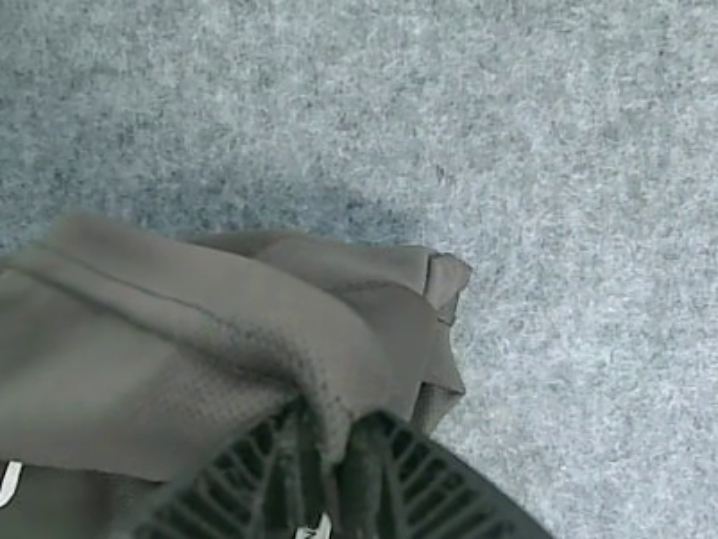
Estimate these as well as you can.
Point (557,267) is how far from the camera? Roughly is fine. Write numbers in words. twenty-four centimetres
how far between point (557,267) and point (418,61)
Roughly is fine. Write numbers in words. seven centimetres
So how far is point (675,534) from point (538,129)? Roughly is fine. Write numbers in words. thirteen centimetres
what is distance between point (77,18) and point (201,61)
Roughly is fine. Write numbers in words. four centimetres
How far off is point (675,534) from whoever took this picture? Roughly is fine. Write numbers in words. twenty-four centimetres
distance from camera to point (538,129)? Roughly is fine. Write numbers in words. twenty-four centimetres
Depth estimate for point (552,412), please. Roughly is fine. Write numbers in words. twenty-four centimetres
